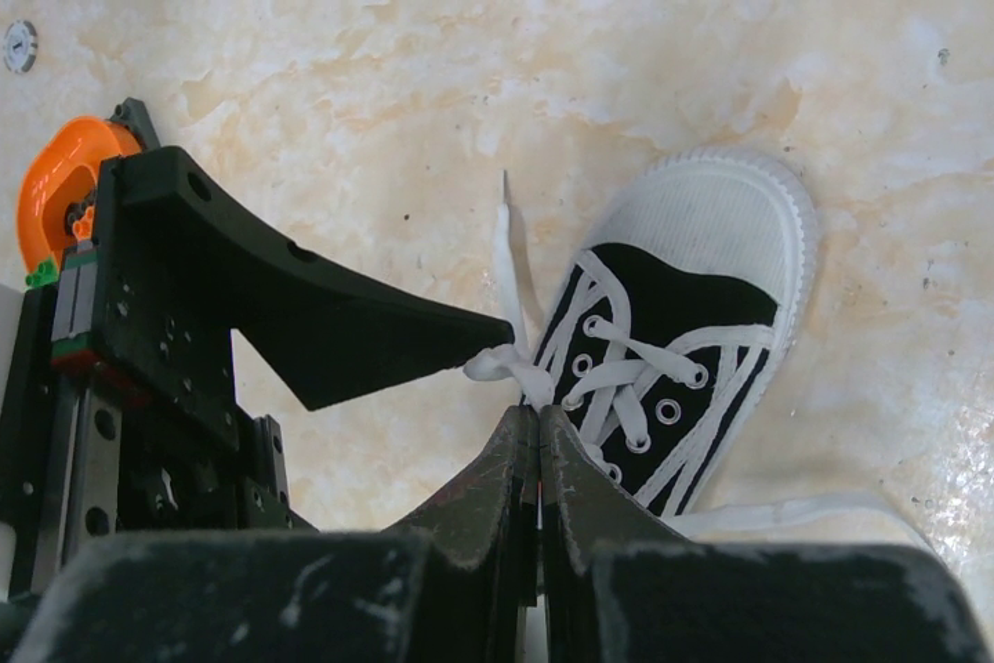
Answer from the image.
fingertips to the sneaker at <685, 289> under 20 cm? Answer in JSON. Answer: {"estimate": true}
